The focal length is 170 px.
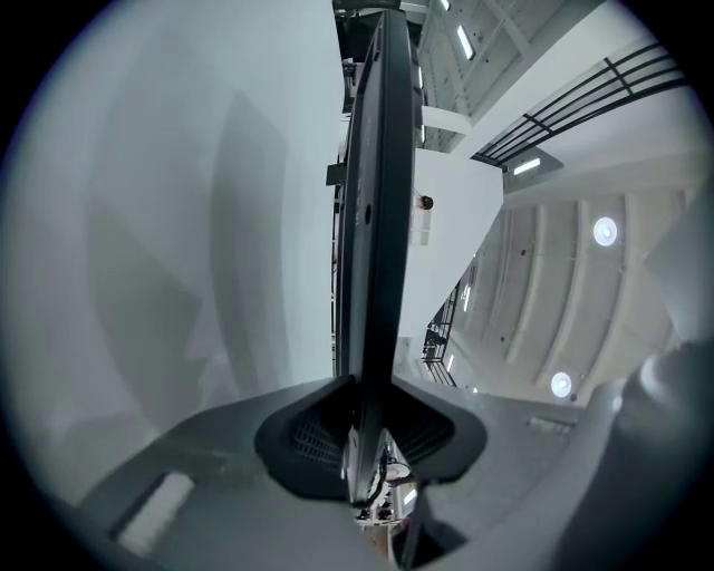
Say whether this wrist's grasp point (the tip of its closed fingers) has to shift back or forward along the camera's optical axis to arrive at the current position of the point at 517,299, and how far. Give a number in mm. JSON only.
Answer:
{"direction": "forward", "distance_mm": 4431}

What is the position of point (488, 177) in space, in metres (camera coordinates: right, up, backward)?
(2.647, 2.367, -2.638)

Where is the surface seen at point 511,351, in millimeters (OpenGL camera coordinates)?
(5161, -2136, -4464)

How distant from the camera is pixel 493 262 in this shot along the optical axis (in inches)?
222.94

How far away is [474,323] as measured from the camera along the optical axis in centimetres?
659.6

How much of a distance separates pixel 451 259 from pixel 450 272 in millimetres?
274

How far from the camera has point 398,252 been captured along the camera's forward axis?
0.247ft

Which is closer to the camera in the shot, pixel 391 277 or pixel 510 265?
pixel 391 277

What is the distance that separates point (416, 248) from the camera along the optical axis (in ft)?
10.070

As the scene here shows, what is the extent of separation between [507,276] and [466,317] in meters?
2.848

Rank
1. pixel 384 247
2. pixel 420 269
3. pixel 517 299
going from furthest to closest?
pixel 517 299 → pixel 420 269 → pixel 384 247

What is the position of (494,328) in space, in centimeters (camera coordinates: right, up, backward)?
(511.9, -147.9, -541.1)

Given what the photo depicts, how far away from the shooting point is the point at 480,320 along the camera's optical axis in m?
6.271

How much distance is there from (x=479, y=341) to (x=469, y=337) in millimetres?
569

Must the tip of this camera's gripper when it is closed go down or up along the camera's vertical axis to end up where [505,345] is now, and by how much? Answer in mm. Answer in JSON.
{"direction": "down", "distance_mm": 1921}

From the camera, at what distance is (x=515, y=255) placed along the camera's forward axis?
4583mm

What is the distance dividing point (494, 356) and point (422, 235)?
5.690 metres

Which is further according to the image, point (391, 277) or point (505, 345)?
point (505, 345)

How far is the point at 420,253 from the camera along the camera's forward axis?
309.7 cm

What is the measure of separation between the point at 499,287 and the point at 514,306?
1011 mm

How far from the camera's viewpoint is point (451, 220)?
114.32 inches

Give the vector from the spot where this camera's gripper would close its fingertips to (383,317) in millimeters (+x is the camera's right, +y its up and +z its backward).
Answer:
(2, 40, 29)

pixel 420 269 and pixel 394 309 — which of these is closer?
pixel 394 309

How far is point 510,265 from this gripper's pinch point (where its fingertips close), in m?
7.191

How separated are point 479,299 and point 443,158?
5.996 meters

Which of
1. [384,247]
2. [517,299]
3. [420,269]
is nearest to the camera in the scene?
[384,247]

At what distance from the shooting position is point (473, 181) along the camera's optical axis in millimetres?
2684
